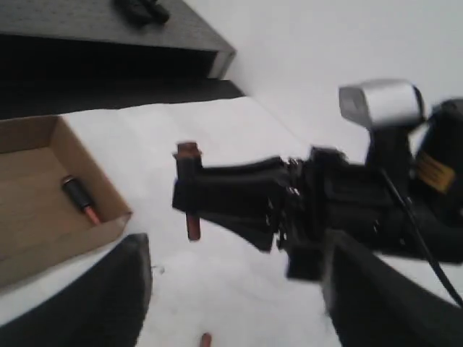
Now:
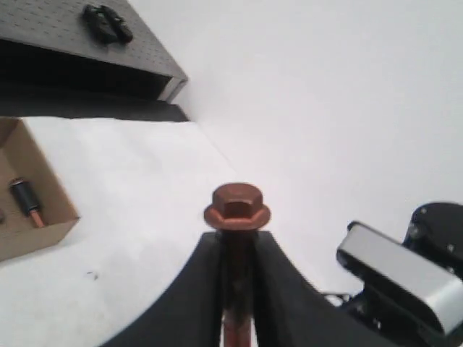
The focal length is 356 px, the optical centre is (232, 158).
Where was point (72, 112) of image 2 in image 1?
[118, 103]
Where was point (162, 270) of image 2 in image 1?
[231, 257]
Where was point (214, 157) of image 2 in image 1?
[274, 128]
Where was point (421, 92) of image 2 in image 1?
out of view
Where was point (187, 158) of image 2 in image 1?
[245, 134]
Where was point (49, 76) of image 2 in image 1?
[90, 70]
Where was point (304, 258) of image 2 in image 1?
hidden
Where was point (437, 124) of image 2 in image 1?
out of view
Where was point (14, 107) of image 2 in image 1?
[59, 106]
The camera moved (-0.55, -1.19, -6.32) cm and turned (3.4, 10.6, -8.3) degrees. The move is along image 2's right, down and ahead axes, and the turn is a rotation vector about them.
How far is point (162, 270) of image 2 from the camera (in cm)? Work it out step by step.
Same point in image 1: (231, 257)
Lens distortion: small
Corrected for the turn = (231, 257) rotated by (-3.4, -10.6, 8.3) degrees = (147, 276)
Parallax in x = 147 - 162 = -15 px
Pixels from centre = 147 - 232 = -85 px
Depth = (focal length * move right - pixels from centre * move ahead) / parallax = (356 * (-0.55) - (-85) * (-6.32)) / (-15) = (-195.8 - 537.2) / (-15) = -733 / (-15) = 48.9 cm
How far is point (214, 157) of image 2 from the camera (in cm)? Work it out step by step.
Same point in image 1: (274, 128)
Lens distortion: small
Corrected for the turn = (274, 128) rotated by (-3.4, -10.6, 8.3) degrees = (210, 151)
Parallax in y = 151 - 157 = -6 px, too small to triangulate
Depth by eye ≈ 83.5 cm
